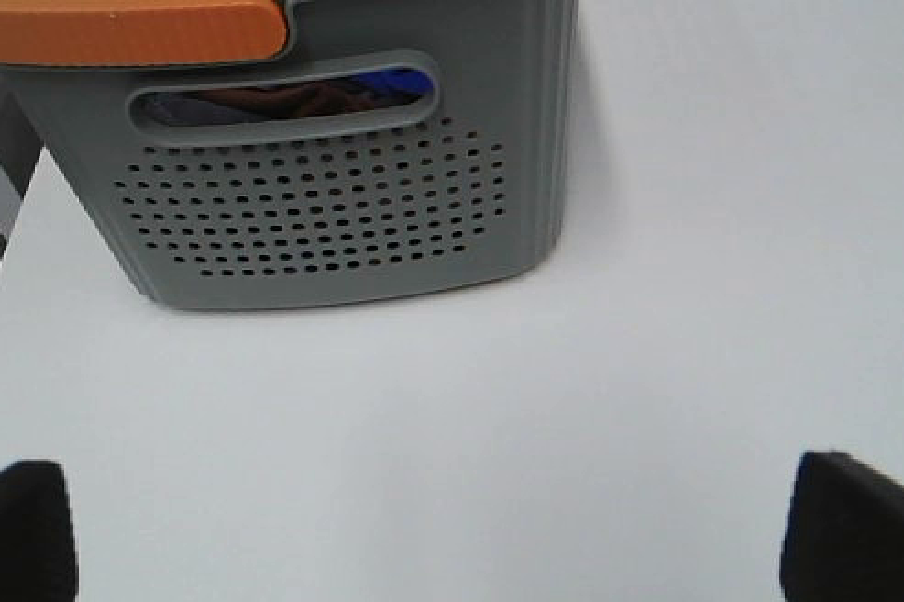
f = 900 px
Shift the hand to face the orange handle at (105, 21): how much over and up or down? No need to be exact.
You'd go 108 millimetres left and 45 millimetres up.

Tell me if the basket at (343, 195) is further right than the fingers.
Nope

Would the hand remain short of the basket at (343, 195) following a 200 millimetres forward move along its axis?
Yep

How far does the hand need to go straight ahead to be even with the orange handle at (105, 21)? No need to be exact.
Roughly 225 millimetres ahead of the tips.

